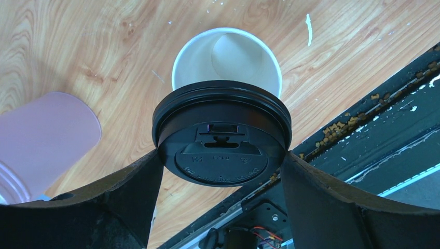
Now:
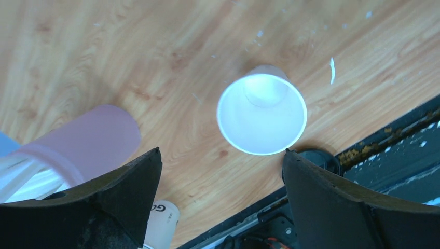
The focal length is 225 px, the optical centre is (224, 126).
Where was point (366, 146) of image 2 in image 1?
[352, 117]
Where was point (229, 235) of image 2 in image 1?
[212, 227]
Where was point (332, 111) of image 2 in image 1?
[312, 79]
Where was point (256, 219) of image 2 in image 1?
[239, 208]
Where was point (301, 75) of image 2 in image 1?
[273, 38]
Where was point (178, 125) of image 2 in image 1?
[140, 109]
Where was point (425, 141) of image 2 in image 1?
[416, 106]
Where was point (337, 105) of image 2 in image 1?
[317, 70]
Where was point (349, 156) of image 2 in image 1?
[335, 130]
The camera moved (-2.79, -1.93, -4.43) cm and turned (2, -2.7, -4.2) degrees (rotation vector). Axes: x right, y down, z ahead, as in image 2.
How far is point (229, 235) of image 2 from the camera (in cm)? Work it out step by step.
Match in image 1: (212, 227)
Lens distortion: small
Corrected for the turn = (212, 227) rotated by (-2, 2.7, 4.2) degrees = (215, 236)
Disparity in x = 215 − 229 = -14 px
Pixels from centre = 215 − 224 = -9 px
Depth = (focal length × move right − pixels from centre × move ahead) ÷ disparity = (225 × (-2.79) − (-9) × (-4.43)) ÷ (-14) = (-627.75 − 39.87) ÷ (-14) = -667.62 ÷ (-14) = 47.7 cm
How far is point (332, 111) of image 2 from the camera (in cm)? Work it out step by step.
Match in image 1: (312, 79)
Lens distortion: small
Corrected for the turn = (312, 79) rotated by (-2, 2.7, 4.2) degrees = (327, 93)
Disparity in y = 93 − 111 = -18 px
Pixels from centre = 93 − 126 = -33 px
Depth = (focal length × move down − pixels from centre × move ahead) ÷ disparity = (225 × (-1.93) − (-33) × (-4.43)) ÷ (-18) = (-434.25 − 146.19) ÷ (-18) = -580.44 ÷ (-18) = 32.2 cm
